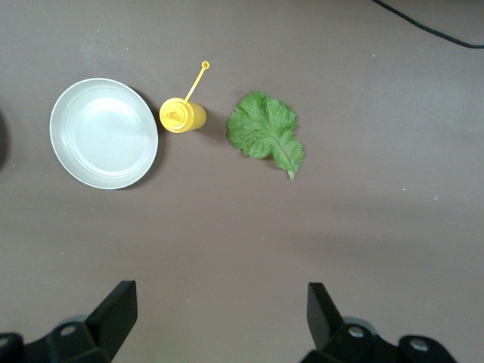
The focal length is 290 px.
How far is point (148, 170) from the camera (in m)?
0.560
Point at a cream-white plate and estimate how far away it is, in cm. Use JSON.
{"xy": [103, 125], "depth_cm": 53.9}
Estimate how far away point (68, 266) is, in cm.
60.8
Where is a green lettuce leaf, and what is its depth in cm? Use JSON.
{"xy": [261, 124], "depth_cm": 52.0}
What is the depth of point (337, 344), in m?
0.098
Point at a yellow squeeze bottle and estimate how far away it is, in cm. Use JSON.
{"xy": [180, 115], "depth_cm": 38.8}
